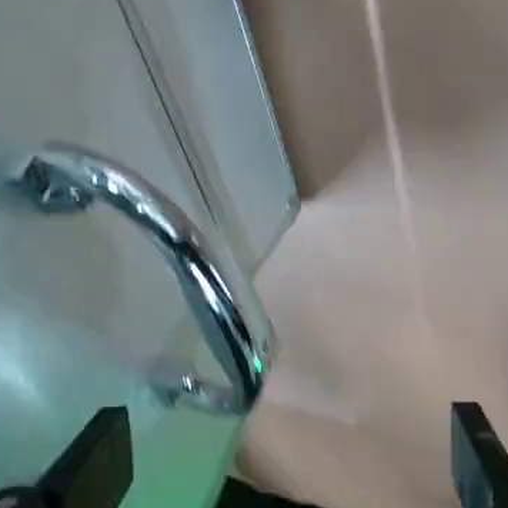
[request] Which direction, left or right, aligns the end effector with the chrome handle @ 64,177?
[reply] Left
